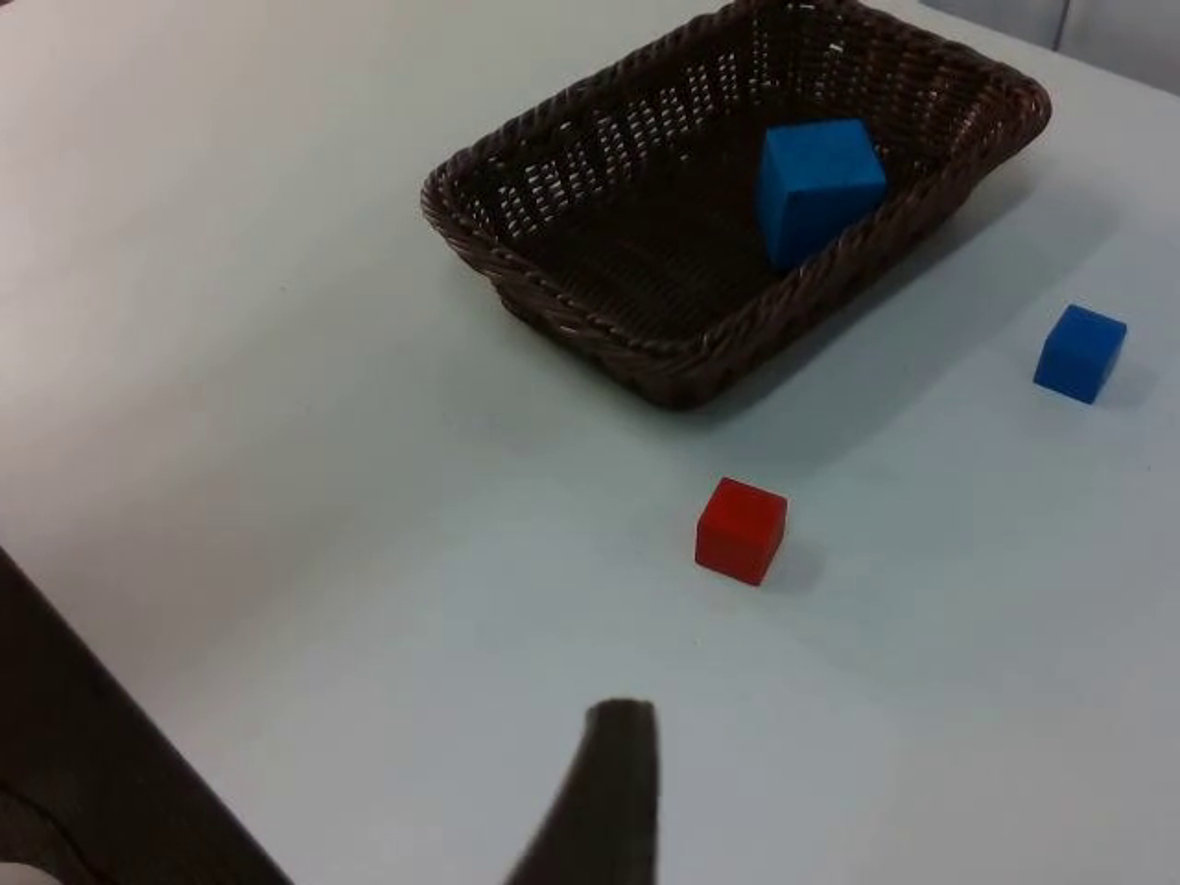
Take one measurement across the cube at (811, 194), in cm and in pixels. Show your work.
True size ≈ 6.8 cm
Edges: (757, 201), (885, 185)
Size in pixels = √((885 - 757)² + (201 - 185)²) = 129 px
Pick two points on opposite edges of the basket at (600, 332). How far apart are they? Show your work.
True size ≈ 28.0 cm
Edges: (520, 319), (939, 35)
Size in pixels = √((939 - 520)² + (319 - 35)²) = 506 px
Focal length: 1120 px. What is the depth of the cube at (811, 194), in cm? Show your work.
Distance = focal length × true size / size in pixels = 1120 × 6.8 / 129 = 59.0 cm
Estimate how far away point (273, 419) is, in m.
0.55
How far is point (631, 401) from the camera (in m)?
0.55
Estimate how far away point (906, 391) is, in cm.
54.4
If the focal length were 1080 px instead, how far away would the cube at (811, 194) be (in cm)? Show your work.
Distance = focal length × true size / size in pixels = 1080 × 6.8 / 129 = 56.9 cm
